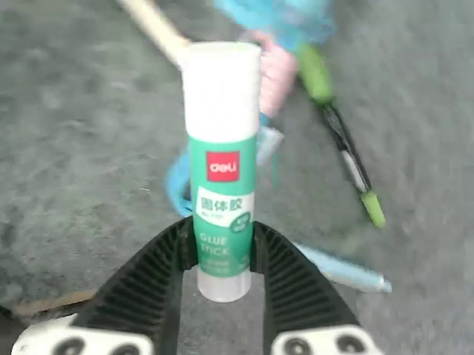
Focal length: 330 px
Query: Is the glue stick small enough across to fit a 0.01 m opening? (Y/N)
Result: N
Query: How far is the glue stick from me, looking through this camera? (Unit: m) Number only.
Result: 0.087
